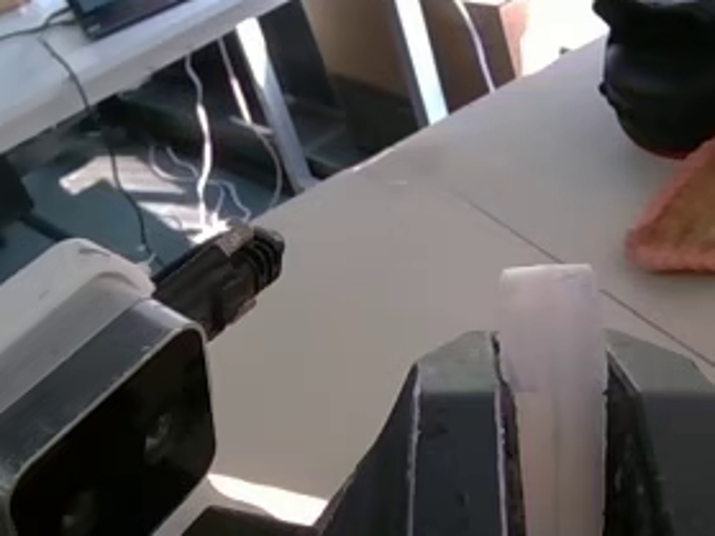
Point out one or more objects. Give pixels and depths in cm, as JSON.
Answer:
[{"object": "white plunger", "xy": [554, 368], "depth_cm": 8.5}]

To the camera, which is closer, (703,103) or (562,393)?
(562,393)

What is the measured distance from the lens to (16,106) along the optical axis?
1.344 metres

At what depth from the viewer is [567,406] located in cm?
8.3

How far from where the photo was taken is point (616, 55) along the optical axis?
640 millimetres

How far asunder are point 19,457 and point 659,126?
0.537m

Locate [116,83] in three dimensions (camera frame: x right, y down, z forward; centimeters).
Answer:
(-31.7, -24.5, 139.2)

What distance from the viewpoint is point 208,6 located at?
1440 mm

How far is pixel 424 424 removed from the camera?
7.8cm

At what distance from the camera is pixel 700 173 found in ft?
1.904

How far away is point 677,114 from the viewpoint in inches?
23.50

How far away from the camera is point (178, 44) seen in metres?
1.414

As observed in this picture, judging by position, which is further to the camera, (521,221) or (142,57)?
(142,57)

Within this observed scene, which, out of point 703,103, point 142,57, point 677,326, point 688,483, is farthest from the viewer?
point 142,57

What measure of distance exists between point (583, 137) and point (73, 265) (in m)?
0.556

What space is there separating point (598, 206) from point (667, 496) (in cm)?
55.5

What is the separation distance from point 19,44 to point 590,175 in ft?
3.801

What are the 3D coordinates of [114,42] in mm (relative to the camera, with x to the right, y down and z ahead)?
(-329, -307, 1429)
